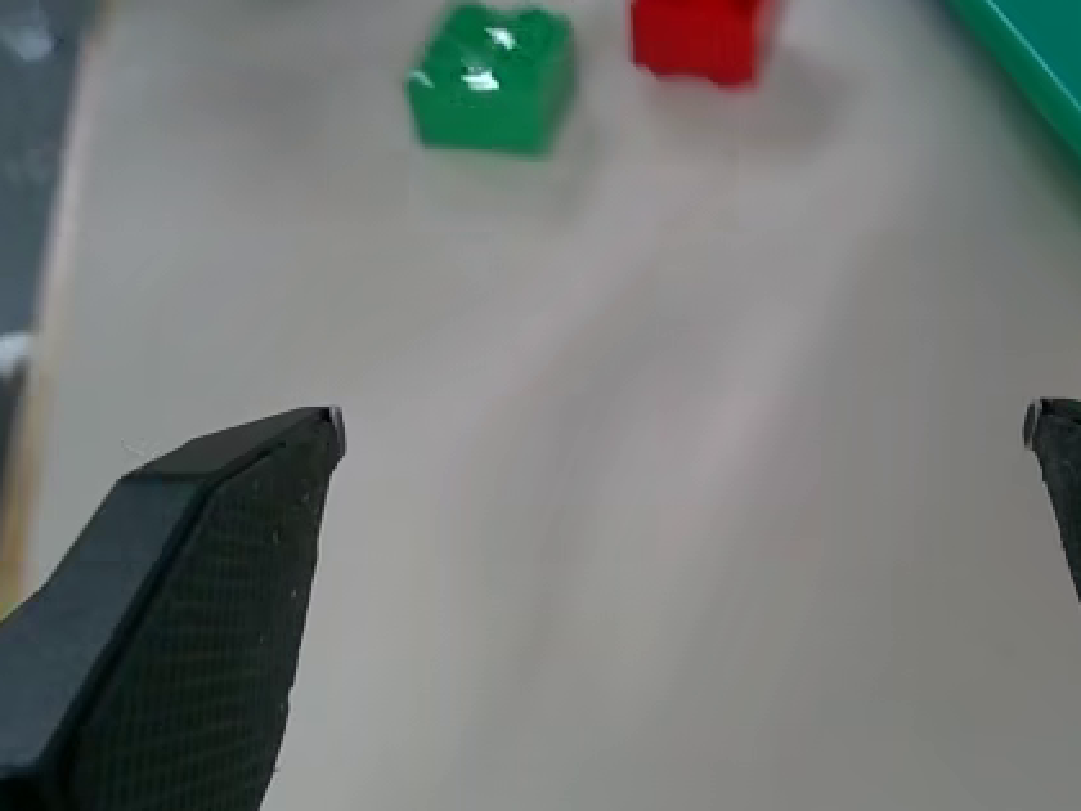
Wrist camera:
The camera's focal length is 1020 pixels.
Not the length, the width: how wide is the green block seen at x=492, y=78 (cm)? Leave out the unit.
3.8
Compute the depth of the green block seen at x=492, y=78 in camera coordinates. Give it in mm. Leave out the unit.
230
